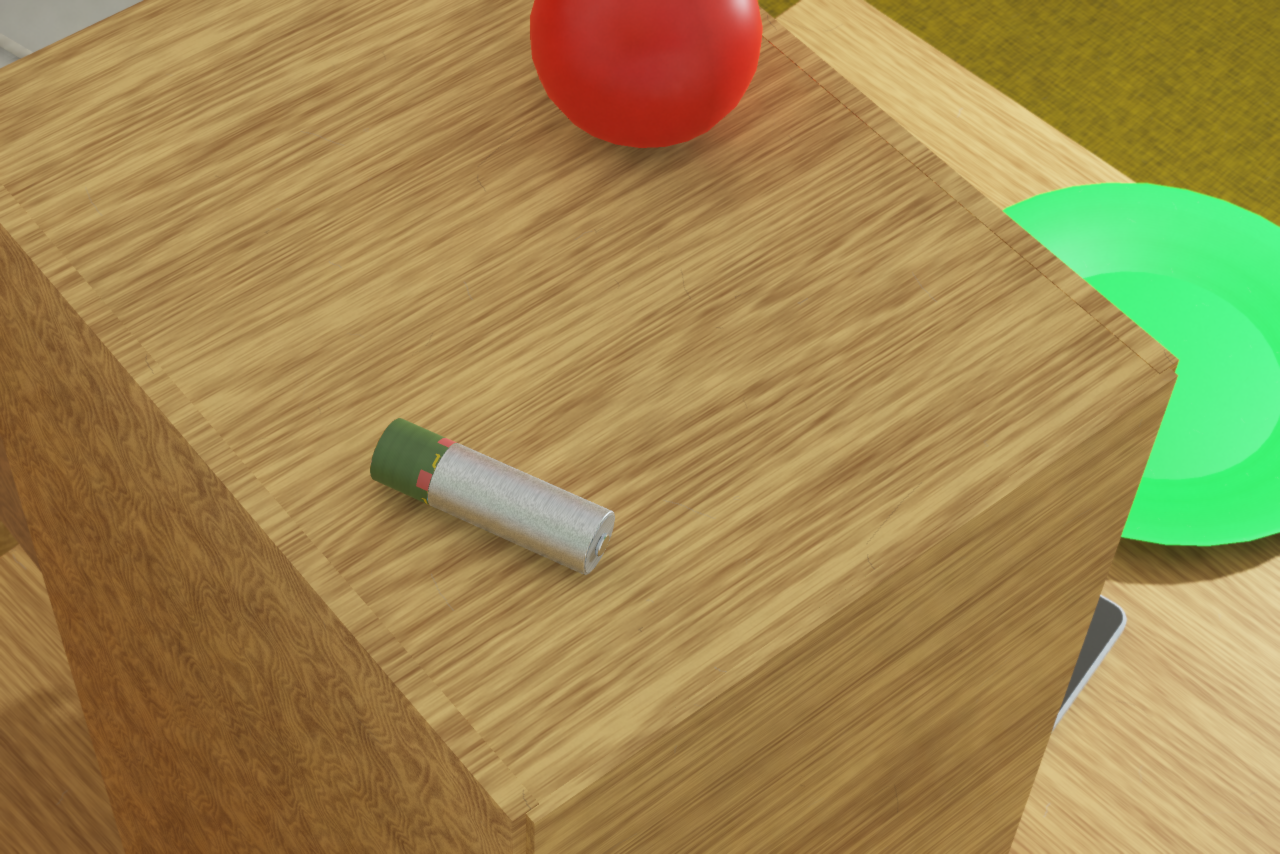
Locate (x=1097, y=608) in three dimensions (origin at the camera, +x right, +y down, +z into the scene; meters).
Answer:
(0.234, 0.093, 1.194)

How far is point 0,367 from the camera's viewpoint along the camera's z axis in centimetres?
78.5

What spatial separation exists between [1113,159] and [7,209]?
5.806ft

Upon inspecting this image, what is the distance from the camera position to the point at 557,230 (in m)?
0.693

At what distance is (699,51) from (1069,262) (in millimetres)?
707

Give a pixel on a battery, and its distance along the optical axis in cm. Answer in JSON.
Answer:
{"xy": [492, 495], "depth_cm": 61.3}

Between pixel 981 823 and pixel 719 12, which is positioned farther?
pixel 981 823

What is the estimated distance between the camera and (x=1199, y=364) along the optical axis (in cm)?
130.1

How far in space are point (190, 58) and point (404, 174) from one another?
84mm

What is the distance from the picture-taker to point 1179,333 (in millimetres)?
1314

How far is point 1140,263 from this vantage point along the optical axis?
4.406ft

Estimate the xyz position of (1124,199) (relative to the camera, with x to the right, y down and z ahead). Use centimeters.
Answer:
(28.1, -13.2, 135.6)

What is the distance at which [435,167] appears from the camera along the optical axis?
2.318 ft

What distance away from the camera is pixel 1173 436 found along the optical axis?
4.165ft

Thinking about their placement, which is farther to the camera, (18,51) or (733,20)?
(18,51)

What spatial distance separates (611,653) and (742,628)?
0.035 m

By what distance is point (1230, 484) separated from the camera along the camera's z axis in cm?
124.7

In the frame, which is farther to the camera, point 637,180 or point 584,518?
point 637,180
